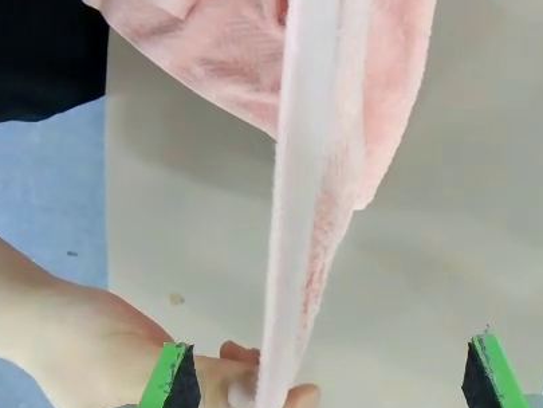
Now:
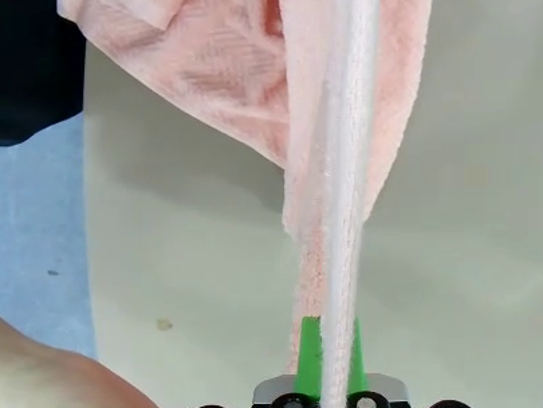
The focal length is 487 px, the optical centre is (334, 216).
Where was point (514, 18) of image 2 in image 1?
[517, 12]
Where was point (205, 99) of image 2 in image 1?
[221, 85]
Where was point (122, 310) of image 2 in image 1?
[137, 284]
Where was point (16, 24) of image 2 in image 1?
[43, 11]
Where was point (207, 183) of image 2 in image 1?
[221, 164]
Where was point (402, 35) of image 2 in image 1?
[408, 27]
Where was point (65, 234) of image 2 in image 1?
[85, 215]
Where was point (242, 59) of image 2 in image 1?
[256, 48]
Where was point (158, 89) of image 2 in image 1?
[177, 74]
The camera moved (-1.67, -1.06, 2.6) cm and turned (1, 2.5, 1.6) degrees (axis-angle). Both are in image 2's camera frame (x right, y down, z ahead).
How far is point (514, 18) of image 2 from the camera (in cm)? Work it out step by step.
Match in image 1: (517, 12)
Lens distortion: too large to triangulate
Estimated depth ≈ 46.1 cm
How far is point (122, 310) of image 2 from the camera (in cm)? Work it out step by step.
Match in image 1: (137, 284)
Lens distortion: too large to triangulate
Estimated depth ≈ 56.4 cm
